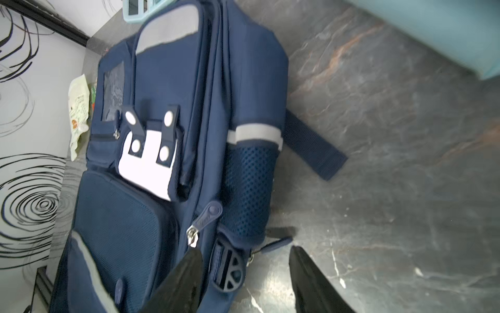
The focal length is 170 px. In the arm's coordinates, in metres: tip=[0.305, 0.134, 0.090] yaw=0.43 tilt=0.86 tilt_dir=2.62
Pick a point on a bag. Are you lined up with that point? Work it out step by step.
Bag: pixel (193, 123)
Spot straight below the gripper: (291, 228)
Gap right in the image ≈ -0.063 m
Gap up in the image ≈ 0.088 m
Image right, in the arm's axes = (cos(yaw), sin(yaw)) = (cos(0.43), sin(0.43)) = (0.909, 0.417)
Image up, in the arm's axes = (-sin(yaw), cos(yaw)) = (-0.417, 0.909)
Move = gap right × image right + gap up × image up = -0.063 × (0.909, 0.417) + 0.088 × (-0.417, 0.909) = (-0.094, 0.054) m
Target = tip + move = (0.305, 0.134) + (-0.094, 0.054) = (0.211, 0.188) m
Distance to move = √((-0.094)² + 0.054²) = 0.108 m
Lined up (within 0.02 m)? 0.108 ≥ 0.02, so no
